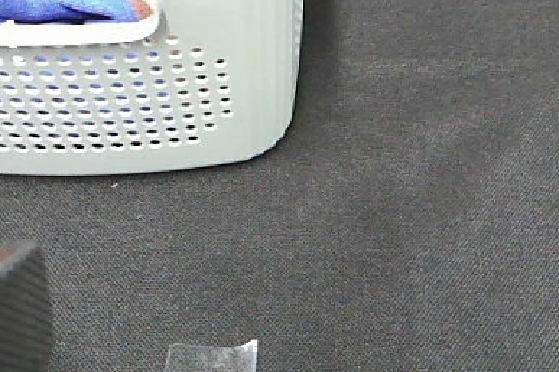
[request] Need the left-right offset of the blue cloth near (64,9) wrt the fingertips. Use centimeters. Answer in a sentence.
[reply] I need to move sideways to line up with the blue cloth near (64,9), and the move is 14.2 cm to the left.
[request] How far ahead of the fingertips is the blue cloth near (64,9), measured along the gripper's pointing direction? Use centimeters. Answer in a sentence.
[reply] Depth-wise, along the approach, the blue cloth near (64,9) lies in front of the fingers by 28.5 cm.
